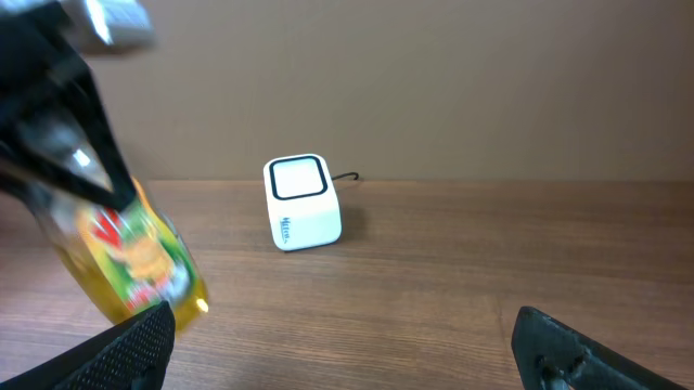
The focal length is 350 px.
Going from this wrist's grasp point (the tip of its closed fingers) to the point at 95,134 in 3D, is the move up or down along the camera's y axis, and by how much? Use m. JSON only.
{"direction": "up", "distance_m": 0.066}

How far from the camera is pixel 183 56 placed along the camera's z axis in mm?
604

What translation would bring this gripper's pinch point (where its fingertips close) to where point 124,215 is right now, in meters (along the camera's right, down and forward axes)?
(-0.131, -0.022, 0.115)

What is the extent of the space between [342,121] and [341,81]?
67 mm

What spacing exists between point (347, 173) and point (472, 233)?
0.262m

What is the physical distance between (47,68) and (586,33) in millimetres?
588

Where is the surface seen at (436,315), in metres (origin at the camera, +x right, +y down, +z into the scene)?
(0.089, 0.117, 0.336)

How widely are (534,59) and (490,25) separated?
80 millimetres

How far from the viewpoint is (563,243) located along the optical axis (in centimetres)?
42.3

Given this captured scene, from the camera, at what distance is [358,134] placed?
60.7 cm

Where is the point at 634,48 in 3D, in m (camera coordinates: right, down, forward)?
(0.396, -0.198, 0.473)

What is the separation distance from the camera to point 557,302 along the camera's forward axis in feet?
1.110

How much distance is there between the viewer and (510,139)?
561 millimetres

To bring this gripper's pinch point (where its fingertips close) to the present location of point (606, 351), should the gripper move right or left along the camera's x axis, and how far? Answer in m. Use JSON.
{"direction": "right", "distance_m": 0.052}

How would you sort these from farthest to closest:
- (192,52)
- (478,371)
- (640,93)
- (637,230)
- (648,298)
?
(192,52) > (640,93) > (637,230) > (648,298) > (478,371)

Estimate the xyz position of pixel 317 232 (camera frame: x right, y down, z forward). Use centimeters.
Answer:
(-3.3, 4.9, 45.0)

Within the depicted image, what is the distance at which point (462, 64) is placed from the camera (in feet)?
1.720

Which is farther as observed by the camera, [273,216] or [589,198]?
[589,198]

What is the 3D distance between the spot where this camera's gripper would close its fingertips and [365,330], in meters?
0.251

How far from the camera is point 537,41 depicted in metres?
0.492

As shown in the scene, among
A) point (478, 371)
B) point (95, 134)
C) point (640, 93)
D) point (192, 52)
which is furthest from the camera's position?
point (192, 52)

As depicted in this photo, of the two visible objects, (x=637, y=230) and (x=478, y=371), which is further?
(x=637, y=230)

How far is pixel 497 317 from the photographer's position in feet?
1.075

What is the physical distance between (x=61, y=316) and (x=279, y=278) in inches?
9.28

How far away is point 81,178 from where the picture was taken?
183 millimetres

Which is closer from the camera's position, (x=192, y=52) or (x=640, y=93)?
(x=640, y=93)

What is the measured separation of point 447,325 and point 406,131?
1.139 feet
